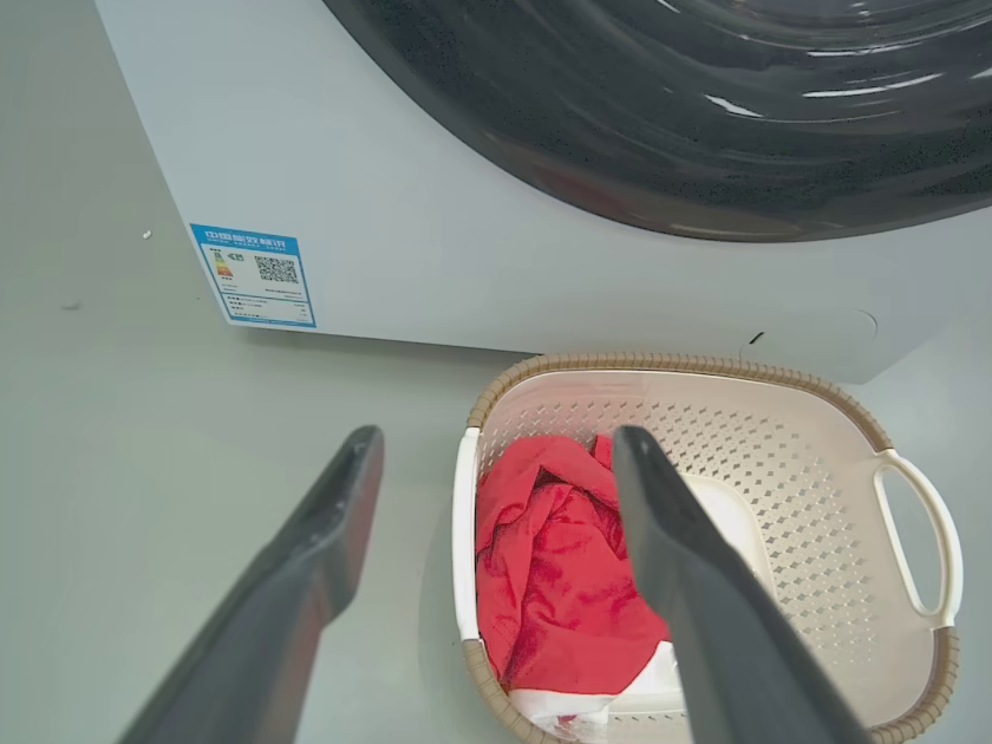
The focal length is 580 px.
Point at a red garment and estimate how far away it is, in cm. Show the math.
Location: (569, 626)
Endpoints: (517, 440), (592, 694)
Apparent size = sqrt((592 - 517)^2 + (694 - 440)^2) = 265 px
Real size ≈ 16.0 cm
Depth = focal length * real size / apparent size = 580 * 16.0 / 265 = 35.0 cm
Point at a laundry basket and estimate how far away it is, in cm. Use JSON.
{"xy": [780, 449], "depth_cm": 44.8}
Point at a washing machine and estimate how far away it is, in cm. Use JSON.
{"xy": [758, 168], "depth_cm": 29.4}
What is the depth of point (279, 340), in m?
0.52
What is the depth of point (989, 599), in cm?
54.3
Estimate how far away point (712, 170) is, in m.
0.30
